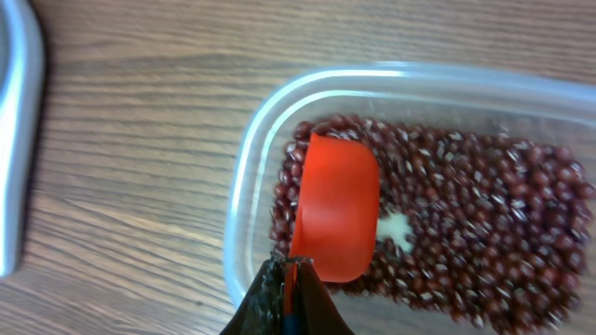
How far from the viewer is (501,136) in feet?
0.443

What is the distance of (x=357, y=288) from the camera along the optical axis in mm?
159

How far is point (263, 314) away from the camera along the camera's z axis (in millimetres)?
61

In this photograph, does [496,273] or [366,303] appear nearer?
[496,273]

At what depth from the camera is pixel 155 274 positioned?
0.665 feet

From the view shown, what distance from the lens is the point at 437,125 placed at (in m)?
0.144

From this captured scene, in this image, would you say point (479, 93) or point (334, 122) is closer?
point (479, 93)

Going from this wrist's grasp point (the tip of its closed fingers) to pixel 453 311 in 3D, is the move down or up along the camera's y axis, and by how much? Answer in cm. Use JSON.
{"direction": "down", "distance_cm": 3.5}

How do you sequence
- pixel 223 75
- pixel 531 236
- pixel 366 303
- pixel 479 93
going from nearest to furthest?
1. pixel 479 93
2. pixel 531 236
3. pixel 366 303
4. pixel 223 75

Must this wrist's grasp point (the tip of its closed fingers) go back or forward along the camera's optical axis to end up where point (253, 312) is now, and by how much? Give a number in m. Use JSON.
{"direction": "back", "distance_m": 0.032}

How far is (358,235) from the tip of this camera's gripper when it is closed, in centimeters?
3.8

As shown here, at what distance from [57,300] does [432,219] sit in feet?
0.848

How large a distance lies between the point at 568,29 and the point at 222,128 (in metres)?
0.206

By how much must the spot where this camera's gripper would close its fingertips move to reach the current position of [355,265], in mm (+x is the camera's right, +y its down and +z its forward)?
(25, 6, 30)

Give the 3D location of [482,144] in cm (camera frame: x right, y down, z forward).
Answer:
(8.7, -1.0, 13.9)

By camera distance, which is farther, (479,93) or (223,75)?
(223,75)

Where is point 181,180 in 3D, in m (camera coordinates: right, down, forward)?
(-0.076, 0.009, 0.201)

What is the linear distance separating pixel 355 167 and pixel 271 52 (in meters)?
0.105

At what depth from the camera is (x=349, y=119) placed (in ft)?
0.493

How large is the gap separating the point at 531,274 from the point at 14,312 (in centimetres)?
33.0

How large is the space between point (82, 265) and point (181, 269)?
0.077m

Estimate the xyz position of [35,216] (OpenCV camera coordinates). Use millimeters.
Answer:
(-192, 37, 222)

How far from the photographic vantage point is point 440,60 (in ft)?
0.573

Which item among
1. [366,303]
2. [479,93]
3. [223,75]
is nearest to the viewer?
[479,93]

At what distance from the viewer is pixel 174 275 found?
0.200 meters

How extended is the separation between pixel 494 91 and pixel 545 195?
0.202ft

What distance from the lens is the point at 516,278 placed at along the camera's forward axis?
0.440 feet
